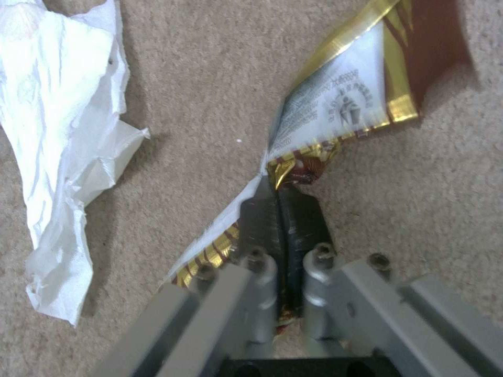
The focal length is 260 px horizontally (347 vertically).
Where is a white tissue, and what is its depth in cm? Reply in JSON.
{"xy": [65, 72], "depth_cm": 12.2}
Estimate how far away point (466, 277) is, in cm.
12.2
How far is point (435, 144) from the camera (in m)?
0.12
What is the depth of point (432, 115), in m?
0.12
